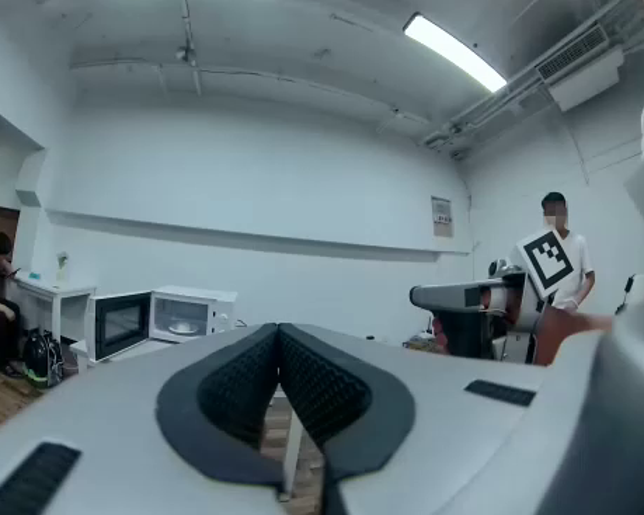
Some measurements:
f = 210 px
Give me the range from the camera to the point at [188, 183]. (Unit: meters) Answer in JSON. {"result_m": 1.69}
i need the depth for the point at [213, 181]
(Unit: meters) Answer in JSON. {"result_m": 1.79}
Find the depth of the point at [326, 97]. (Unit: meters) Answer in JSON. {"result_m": 2.06}
